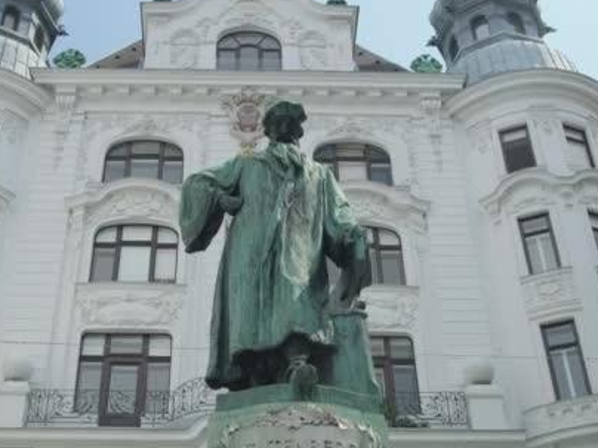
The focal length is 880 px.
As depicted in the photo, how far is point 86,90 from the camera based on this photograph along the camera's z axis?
2162 centimetres

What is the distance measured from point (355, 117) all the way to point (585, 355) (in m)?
8.12

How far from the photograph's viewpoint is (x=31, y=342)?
17200 mm

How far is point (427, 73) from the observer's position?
2227 cm

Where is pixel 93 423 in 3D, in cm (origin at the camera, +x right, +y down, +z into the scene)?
(-374, 365, 1592)

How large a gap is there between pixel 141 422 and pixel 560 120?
11.9 metres

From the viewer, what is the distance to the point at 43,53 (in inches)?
952

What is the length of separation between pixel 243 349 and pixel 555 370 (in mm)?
12915

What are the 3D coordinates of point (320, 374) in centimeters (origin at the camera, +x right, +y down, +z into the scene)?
(14, 98, 572)

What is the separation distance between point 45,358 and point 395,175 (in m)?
9.04

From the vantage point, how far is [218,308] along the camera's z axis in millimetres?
6077

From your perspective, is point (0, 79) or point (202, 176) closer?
point (202, 176)

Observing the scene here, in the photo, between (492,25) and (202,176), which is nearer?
(202,176)

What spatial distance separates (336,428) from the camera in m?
5.08

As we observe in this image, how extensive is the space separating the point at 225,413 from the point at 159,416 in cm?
1126

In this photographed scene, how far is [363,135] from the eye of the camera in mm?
21549

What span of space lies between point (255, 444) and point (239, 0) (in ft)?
66.7

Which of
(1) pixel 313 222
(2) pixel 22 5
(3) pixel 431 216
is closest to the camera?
(1) pixel 313 222

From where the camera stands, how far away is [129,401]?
1656cm

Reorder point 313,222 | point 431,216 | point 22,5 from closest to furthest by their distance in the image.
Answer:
point 313,222 < point 431,216 < point 22,5

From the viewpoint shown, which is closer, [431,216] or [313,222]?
[313,222]

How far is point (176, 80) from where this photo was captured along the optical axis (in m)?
21.6

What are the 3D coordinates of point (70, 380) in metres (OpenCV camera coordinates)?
(-4.38, 3.01, 16.69)
